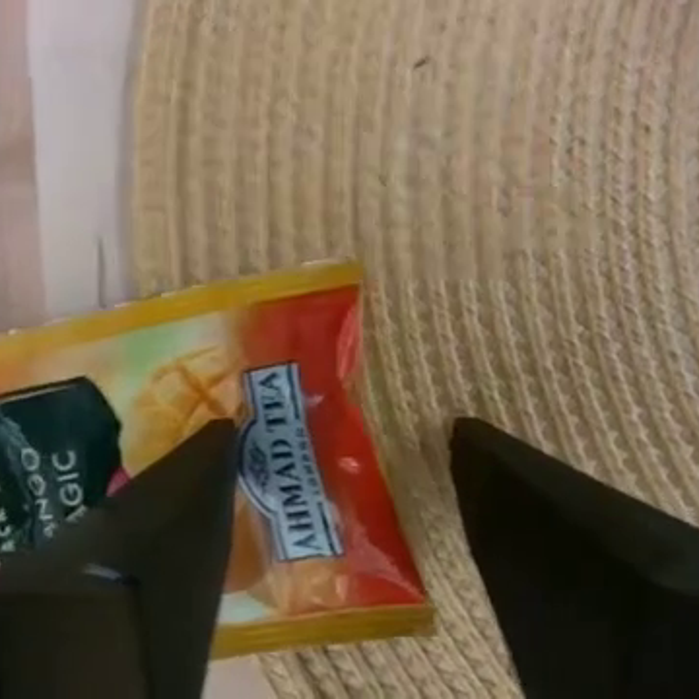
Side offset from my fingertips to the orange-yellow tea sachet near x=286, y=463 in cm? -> left by 1.3 cm
